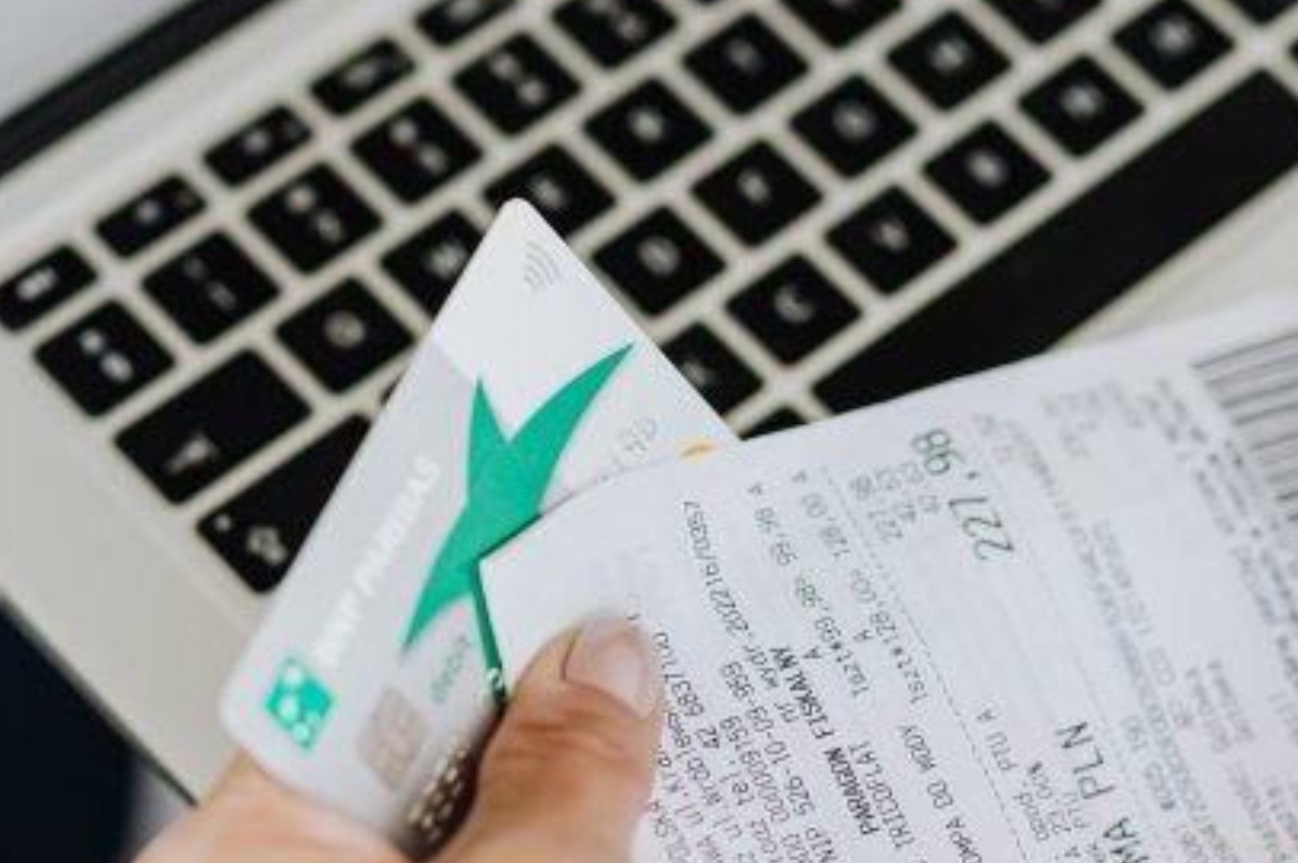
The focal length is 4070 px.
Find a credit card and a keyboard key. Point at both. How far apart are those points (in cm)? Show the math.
Credit card: pixel (433, 525), depth ≈ 54.8 cm
Keyboard key: pixel (1091, 250), depth ≈ 68.9 cm
Offset in the image plane ≈ 11.5 cm
Depth offset = 68.9 − 54.8 = 14.1 cm
Straight-line distance = √(offset in the image plane² + depth offset²) = √(11.5² + 14.1²) = 18.2 cm
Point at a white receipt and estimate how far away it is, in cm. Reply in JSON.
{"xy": [1047, 669], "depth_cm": 61.7}
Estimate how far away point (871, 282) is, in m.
0.681
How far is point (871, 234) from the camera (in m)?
0.684
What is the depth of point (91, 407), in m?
0.659
